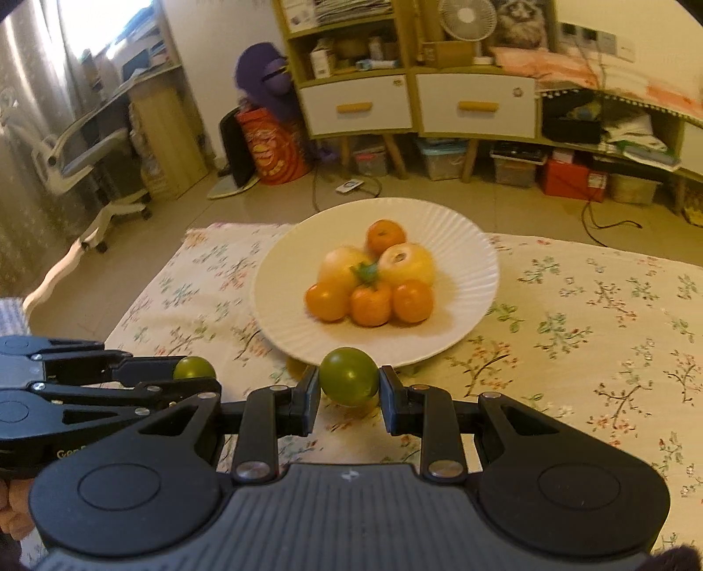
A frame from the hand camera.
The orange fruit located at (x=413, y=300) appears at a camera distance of 9.1 inches.
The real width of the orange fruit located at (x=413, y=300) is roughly 1.2 inches.
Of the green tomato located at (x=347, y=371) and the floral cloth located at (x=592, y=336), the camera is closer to the green tomato.
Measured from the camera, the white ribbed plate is 10.7 inches away.
